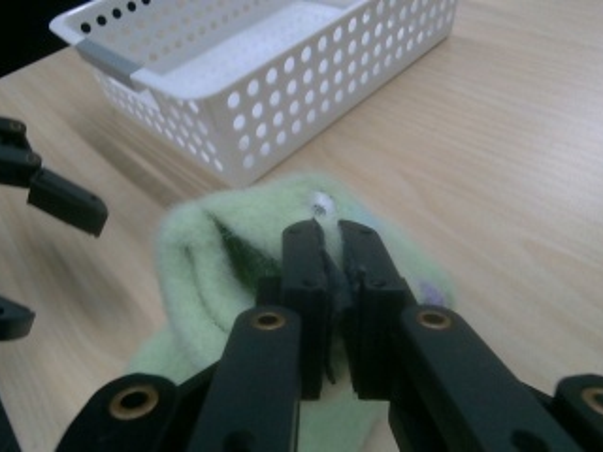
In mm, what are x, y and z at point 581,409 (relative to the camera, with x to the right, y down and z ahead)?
(35, 23, 52)

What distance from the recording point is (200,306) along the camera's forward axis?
11.0 cm

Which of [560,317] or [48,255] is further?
[48,255]

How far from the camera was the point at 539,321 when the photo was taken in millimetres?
198

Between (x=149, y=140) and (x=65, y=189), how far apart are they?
0.456ft

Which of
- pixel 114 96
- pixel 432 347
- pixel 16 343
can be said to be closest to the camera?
pixel 432 347

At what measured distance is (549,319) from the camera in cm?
19.8

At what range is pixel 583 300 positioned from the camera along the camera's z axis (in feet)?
0.66

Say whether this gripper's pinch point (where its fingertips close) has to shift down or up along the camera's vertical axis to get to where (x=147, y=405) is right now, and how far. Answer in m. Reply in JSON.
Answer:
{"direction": "down", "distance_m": 0.018}

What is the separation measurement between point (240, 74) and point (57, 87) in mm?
299

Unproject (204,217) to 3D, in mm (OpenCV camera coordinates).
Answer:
(-28, -2, 117)

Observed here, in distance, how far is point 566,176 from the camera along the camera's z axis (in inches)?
9.99

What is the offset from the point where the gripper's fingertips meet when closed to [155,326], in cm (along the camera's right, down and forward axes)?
(-8.5, 4.9, 11.0)

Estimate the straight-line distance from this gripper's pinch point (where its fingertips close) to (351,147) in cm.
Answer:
19.6

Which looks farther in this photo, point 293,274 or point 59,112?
point 59,112

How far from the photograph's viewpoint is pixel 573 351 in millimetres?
187

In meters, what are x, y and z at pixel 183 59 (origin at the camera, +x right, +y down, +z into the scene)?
(-0.120, -0.169, 0.411)

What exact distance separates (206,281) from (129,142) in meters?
0.27

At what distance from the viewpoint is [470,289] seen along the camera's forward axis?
0.21 m

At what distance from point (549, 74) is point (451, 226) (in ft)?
0.58

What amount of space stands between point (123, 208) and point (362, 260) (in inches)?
9.75

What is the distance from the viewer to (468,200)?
25.1 cm

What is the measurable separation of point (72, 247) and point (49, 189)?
7.7 centimetres

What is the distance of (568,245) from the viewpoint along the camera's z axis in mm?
222

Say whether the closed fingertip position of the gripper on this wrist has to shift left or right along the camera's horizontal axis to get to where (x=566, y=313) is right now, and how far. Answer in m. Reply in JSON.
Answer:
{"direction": "right", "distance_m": 0.122}

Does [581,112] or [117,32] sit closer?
[581,112]

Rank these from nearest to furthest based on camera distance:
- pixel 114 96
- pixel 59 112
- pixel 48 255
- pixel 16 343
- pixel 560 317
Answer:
pixel 560 317 < pixel 16 343 < pixel 48 255 < pixel 114 96 < pixel 59 112
